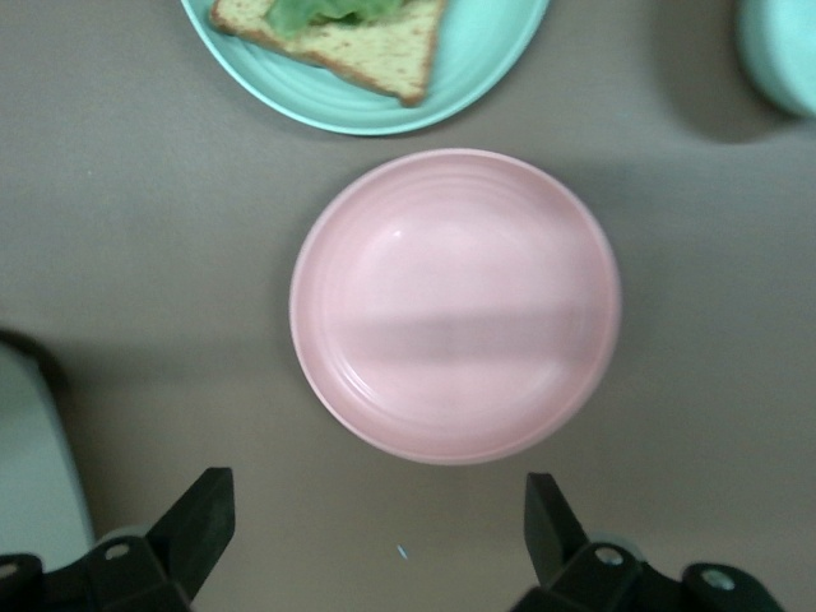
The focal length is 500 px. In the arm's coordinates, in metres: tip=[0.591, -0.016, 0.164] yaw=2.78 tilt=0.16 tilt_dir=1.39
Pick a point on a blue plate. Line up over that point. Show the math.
Blue plate: at (482, 35)
Where the gripper would land: (389, 343)
Gap right in the picture ≈ 0.056 m
Gap up in the picture ≈ 0.183 m
Picture right, in the arm's axes = (cos(yaw), sin(yaw)) = (cos(2.78), sin(2.78)) = (-0.935, 0.354)
Picture up, in the arm's axes = (-sin(yaw), cos(yaw)) = (-0.354, -0.935)
Move = gap right × picture right + gap up × picture up = 0.056 × (-0.935, 0.354) + 0.183 × (-0.354, -0.935) = (-0.117, -0.151) m
Goal = tip + move = (0.591, -0.016) + (-0.117, -0.151) = (0.474, -0.167) m
Length of the move = √((-0.117)² + (-0.151)²) = 0.191 m
Already lined up (within 0.02 m)? 0.191 ≥ 0.02, so no
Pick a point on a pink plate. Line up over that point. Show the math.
Pink plate: at (454, 306)
Where the gripper would land: (389, 343)
Gap right in the picture ≈ 0.043 m
Gap up in the picture ≈ 0.024 m
Picture right, in the arm's axes = (cos(yaw), sin(yaw)) = (cos(2.78), sin(2.78)) = (-0.935, 0.354)
Picture up, in the arm's axes = (-sin(yaw), cos(yaw)) = (-0.354, -0.935)
Move = gap right × picture right + gap up × picture up = 0.043 × (-0.935, 0.354) + 0.024 × (-0.354, -0.935) = (-0.049, -0.007) m
Goal = tip + move = (0.591, -0.016) + (-0.049, -0.007) = (0.542, -0.023) m
Length of the move = √((-0.049)² + (-0.007)²) = 0.049 m
Already lined up (within 0.02 m)? 0.049 ≥ 0.02, so no
